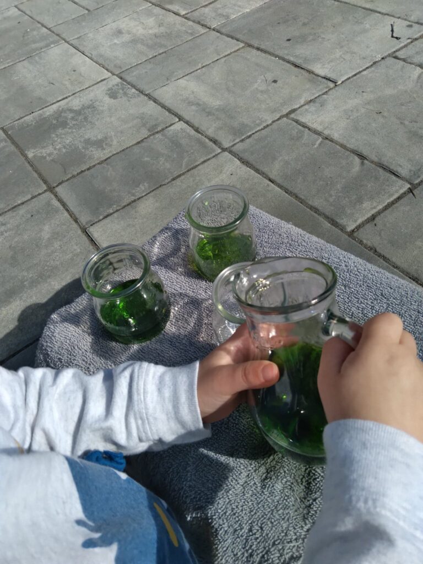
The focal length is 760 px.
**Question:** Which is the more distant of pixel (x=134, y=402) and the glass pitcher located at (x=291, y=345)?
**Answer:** pixel (x=134, y=402)

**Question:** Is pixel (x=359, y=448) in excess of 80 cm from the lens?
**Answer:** no

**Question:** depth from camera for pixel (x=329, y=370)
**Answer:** 49.9 cm

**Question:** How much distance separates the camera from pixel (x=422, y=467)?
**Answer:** 47.3 cm

